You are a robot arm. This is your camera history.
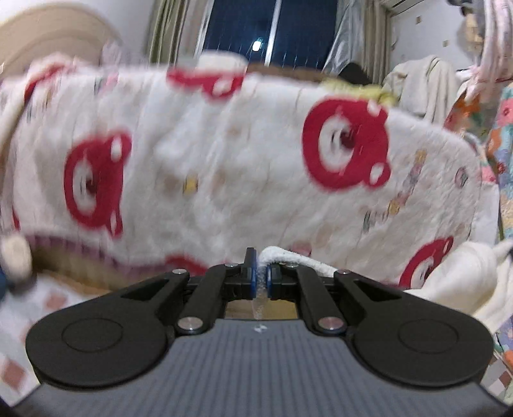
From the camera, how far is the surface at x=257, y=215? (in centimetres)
Roughly 52.0 cm
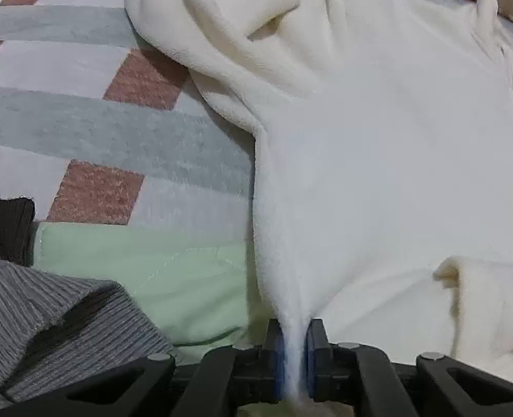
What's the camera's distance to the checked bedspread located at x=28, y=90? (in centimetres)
Roughly 34.1 cm
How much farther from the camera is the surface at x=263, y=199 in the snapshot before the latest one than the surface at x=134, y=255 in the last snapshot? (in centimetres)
25.1 cm
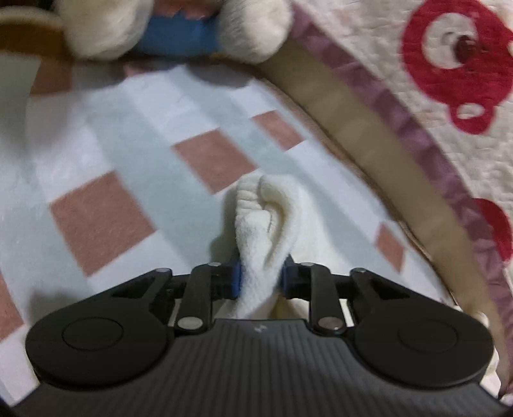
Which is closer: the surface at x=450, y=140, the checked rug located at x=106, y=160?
The checked rug located at x=106, y=160
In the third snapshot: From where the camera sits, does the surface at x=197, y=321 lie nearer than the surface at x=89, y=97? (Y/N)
Y
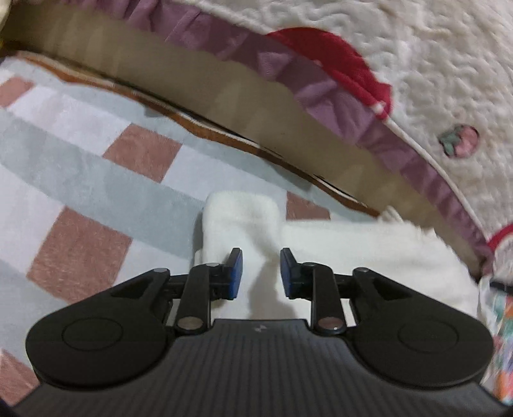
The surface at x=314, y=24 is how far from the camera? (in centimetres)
Roughly 19.1 cm
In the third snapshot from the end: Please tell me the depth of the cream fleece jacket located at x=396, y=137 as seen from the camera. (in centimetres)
Roughly 29.9 cm
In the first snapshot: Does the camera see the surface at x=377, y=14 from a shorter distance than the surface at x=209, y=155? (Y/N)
N
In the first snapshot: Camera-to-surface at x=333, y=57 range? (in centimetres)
Roughly 240.2 cm
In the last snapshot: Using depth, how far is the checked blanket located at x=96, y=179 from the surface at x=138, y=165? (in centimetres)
Roughly 4.7 cm
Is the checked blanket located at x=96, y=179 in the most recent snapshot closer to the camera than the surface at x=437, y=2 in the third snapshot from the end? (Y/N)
Y
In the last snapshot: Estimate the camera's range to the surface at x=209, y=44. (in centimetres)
Roughly 21.2 cm
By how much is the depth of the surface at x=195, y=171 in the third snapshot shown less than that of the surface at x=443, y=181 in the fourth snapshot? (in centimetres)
7.3 cm
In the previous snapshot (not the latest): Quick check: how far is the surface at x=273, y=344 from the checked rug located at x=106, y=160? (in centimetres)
Roughly 21.2 cm
